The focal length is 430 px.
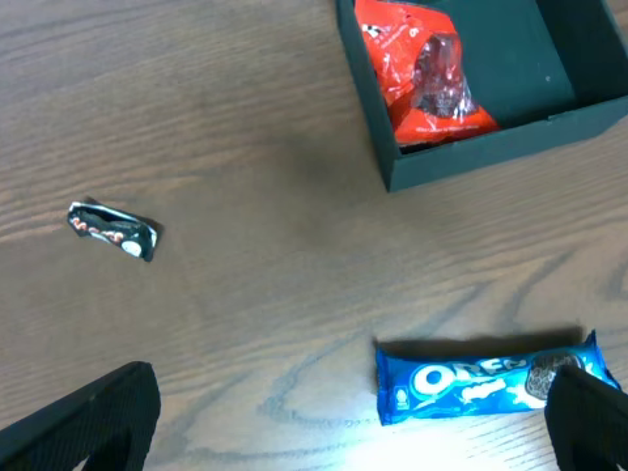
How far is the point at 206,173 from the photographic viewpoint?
40.4 cm

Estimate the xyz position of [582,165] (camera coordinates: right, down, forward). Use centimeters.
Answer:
(24.4, -6.4, 36.5)

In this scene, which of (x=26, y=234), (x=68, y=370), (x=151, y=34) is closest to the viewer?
(x=68, y=370)

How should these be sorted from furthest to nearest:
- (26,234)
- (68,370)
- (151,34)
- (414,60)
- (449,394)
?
(151,34) > (26,234) > (68,370) > (414,60) > (449,394)

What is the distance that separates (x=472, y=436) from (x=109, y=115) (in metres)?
0.439

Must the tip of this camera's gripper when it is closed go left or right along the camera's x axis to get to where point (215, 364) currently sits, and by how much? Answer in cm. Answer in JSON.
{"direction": "left", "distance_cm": 9.0}

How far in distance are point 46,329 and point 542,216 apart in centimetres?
44.8

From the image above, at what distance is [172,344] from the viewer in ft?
1.229

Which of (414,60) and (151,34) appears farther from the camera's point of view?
(151,34)

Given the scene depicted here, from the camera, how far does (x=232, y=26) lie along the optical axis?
434mm

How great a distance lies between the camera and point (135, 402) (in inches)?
3.59

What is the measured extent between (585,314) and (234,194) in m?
0.323

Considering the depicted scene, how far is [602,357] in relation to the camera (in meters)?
0.305

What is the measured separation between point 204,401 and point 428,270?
219 mm

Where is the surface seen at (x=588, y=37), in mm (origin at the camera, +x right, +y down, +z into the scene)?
(232, -168, 339)

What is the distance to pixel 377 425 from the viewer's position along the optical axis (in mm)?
342

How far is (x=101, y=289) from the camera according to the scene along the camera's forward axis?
0.392 meters

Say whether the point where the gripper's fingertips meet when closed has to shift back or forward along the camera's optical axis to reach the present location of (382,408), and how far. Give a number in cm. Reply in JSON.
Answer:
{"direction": "forward", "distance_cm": 22.0}

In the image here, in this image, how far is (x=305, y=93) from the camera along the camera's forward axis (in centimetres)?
40.9

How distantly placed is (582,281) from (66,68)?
530 millimetres

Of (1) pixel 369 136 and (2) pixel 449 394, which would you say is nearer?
(2) pixel 449 394

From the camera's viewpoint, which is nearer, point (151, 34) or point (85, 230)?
point (85, 230)

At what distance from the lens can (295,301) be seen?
37.0 centimetres

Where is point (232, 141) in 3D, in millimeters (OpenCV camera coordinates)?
(-76, -88, 407)

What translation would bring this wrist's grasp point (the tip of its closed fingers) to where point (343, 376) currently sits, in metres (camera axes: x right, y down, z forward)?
(0.018, 0.083, 0.258)

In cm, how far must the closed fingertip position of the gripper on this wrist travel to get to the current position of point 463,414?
25.9

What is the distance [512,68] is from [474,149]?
0.133 metres
